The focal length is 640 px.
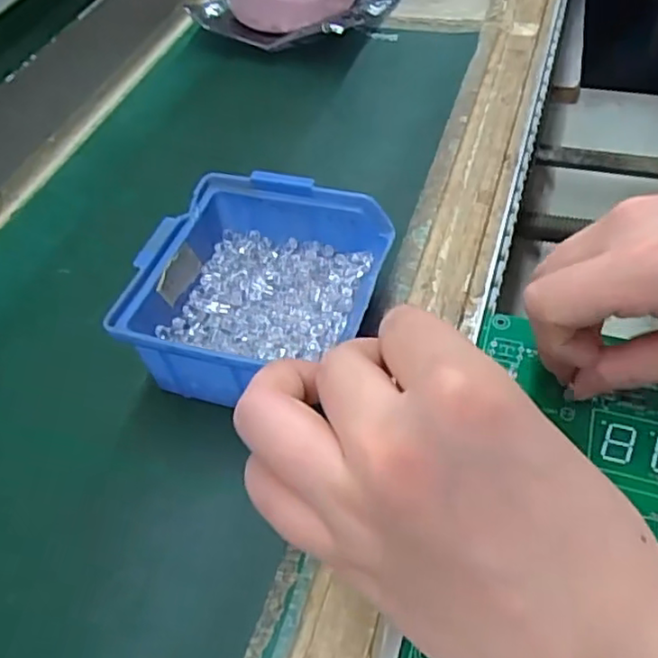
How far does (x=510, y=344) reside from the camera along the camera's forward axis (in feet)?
0.996

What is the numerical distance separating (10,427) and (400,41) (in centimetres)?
37.1

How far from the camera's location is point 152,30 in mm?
472

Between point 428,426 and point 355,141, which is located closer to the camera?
point 428,426

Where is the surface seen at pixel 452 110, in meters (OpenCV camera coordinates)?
(0.078, -0.139, 0.408)

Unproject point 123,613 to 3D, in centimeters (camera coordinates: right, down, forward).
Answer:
(-7.4, 10.2, 23.1)

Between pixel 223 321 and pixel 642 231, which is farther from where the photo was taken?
pixel 223 321

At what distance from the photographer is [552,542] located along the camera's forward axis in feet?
0.467

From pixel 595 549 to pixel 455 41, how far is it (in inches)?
16.39

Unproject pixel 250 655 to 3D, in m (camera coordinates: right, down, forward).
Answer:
(-0.026, 0.110, 0.215)

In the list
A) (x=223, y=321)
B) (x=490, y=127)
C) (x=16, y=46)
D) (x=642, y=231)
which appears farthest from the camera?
(x=16, y=46)

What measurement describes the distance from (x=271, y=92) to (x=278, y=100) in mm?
11

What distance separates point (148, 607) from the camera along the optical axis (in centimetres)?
23.2

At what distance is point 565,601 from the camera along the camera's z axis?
0.141m

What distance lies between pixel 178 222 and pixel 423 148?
0.560 feet

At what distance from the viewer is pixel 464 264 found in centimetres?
32.6

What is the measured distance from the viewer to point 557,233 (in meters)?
0.453

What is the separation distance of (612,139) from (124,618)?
562 mm

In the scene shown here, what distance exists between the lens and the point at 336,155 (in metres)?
0.394

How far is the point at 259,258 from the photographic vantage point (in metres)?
0.319

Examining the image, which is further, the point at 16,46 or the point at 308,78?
the point at 16,46

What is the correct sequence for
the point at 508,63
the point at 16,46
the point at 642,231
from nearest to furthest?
the point at 642,231, the point at 508,63, the point at 16,46

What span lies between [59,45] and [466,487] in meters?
0.384
